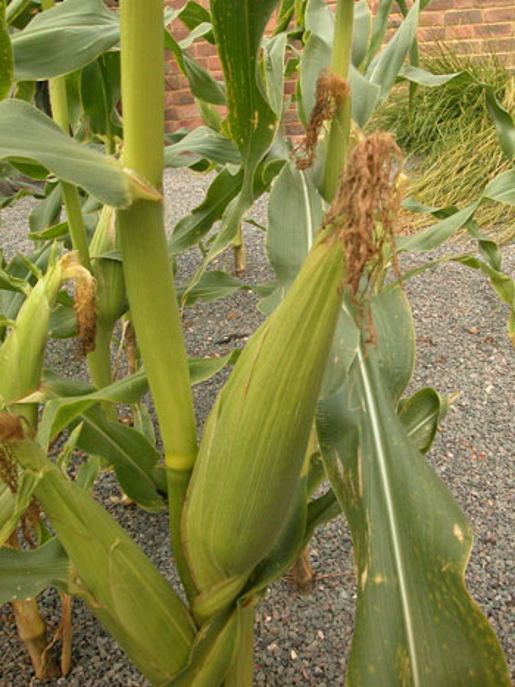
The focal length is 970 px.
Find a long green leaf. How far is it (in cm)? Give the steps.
Position in the image: (403, 546)
Edges: (362, 346), (442, 681)
Size in the image = sqrt((442 - 362)**2 + (681 - 346)**2) = 344 px
Physical size ~ 22.0 cm
Distance = focal length * physical size / size in the image = 970 * 22.0 / 344 = 62.0 cm
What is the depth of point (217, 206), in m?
0.877
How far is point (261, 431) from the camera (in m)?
0.556
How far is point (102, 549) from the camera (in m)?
0.616
